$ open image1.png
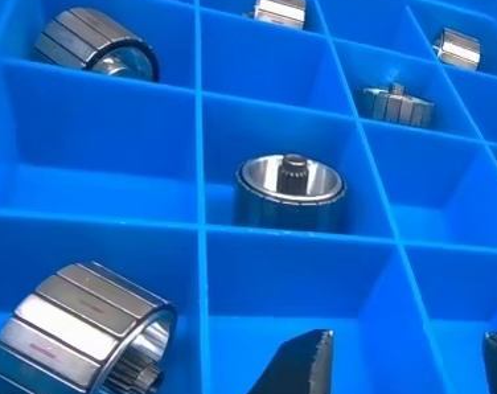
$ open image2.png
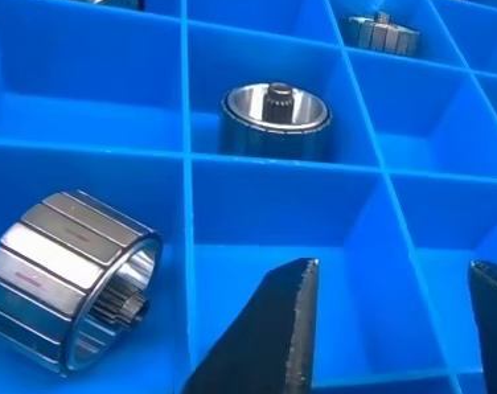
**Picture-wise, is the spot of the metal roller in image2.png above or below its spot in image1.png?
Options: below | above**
above

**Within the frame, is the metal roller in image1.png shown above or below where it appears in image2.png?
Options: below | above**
below

